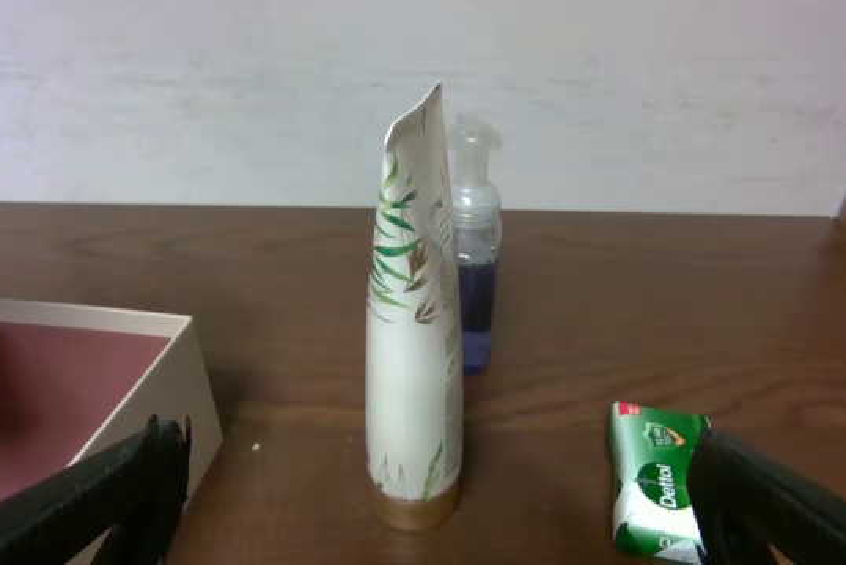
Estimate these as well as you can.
### Looking at the fingertips, which is closer: the green Dettol soap seen at [654, 433] or the white leaf-printed tube seen at [414, 321]? Answer in a sentence.
The white leaf-printed tube, it's closer.

